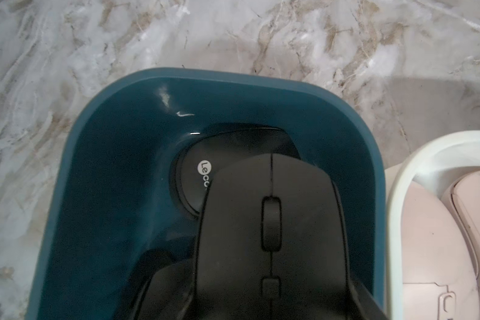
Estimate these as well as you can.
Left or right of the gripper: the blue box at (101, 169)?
Left.
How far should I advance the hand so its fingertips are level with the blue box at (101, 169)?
44 mm.
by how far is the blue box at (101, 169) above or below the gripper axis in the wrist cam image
Up: 30 mm.
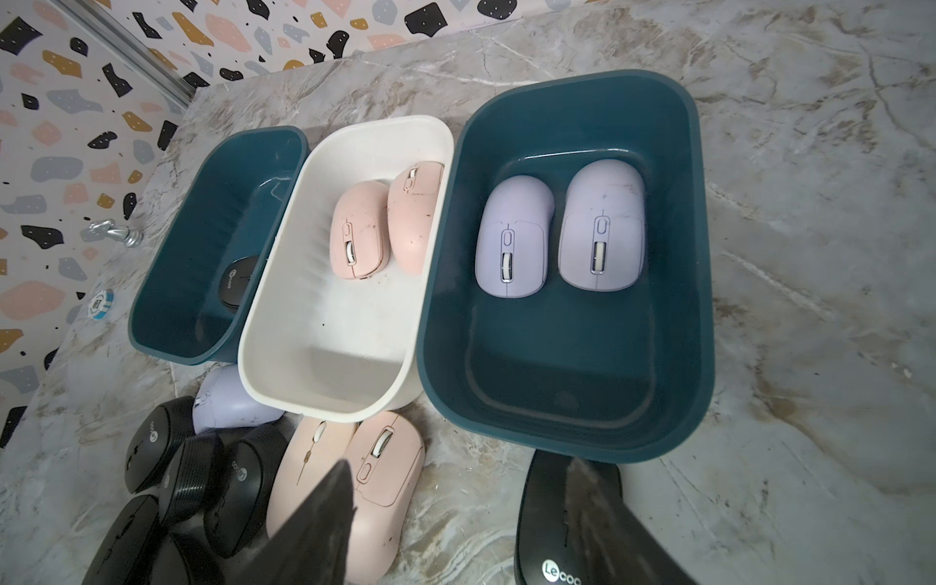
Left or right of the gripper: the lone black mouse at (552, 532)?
Right.
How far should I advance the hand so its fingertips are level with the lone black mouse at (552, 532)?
50 mm.
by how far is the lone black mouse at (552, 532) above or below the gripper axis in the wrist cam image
Down: 114 mm.
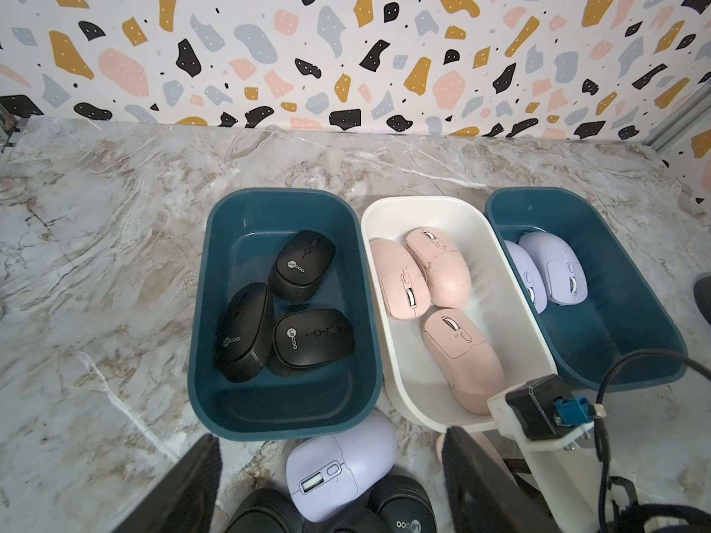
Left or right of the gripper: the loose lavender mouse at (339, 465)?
Right.
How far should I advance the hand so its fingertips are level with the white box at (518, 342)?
192 mm.
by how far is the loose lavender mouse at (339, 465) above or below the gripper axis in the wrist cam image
Down: 159 mm.
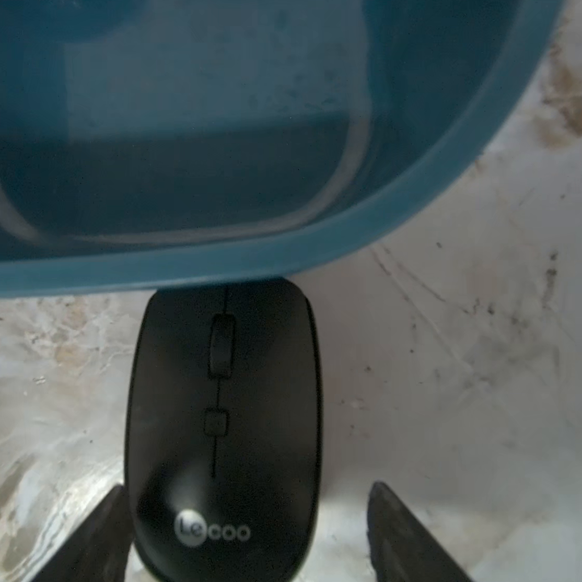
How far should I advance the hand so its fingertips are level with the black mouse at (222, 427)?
9 mm.
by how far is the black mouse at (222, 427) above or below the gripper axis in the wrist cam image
Up: 18 mm.
